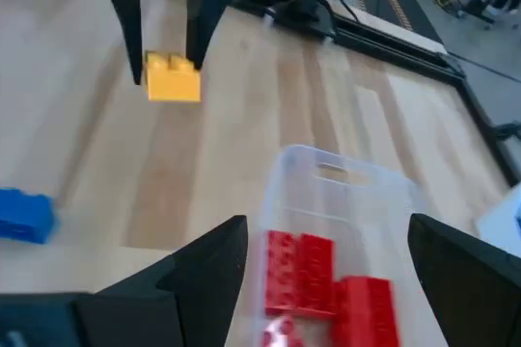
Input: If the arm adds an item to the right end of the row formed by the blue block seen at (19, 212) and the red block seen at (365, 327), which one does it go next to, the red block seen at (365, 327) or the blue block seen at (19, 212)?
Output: the red block
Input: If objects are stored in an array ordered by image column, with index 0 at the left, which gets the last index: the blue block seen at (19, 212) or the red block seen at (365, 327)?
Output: the red block
